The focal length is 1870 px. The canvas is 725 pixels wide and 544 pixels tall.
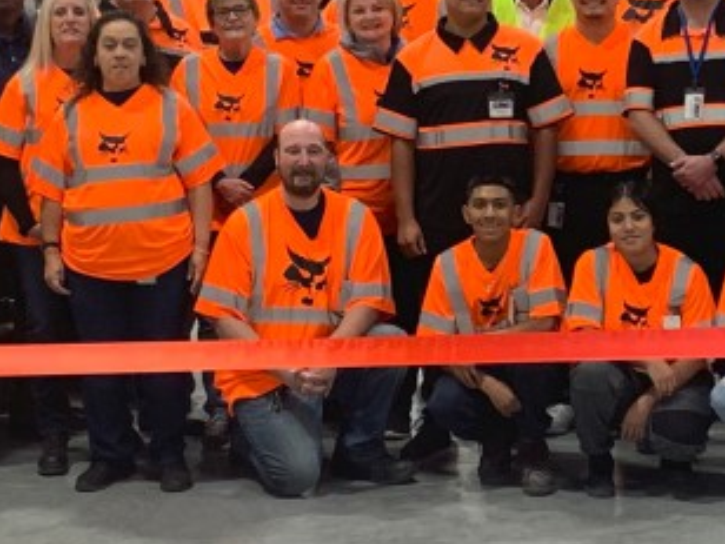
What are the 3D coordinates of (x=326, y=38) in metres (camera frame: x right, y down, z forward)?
(-0.15, -0.95, 7.63)

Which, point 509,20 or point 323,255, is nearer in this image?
point 323,255

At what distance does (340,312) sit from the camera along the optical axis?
6497 mm

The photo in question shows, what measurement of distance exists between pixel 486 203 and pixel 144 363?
1.46 m

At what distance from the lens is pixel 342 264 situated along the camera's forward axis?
255 inches

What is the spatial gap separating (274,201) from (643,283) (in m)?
1.30

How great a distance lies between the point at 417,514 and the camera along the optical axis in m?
6.21

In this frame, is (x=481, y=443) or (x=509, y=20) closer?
(x=481, y=443)

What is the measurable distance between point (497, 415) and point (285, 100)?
1472 mm

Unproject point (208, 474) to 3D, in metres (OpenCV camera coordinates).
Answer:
(-0.54, 0.72, 6.83)

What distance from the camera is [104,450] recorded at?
6731 millimetres

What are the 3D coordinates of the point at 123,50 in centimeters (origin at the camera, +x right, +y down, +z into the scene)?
(-82, -77, 653)

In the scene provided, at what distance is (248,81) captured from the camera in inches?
278

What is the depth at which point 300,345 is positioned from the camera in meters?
5.55

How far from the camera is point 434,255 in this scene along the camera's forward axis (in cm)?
697

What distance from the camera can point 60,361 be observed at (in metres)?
5.36

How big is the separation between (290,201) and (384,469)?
3.28ft

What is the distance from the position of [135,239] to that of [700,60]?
2.12 m

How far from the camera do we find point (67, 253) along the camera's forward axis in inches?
264

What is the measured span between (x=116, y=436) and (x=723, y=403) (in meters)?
2.14
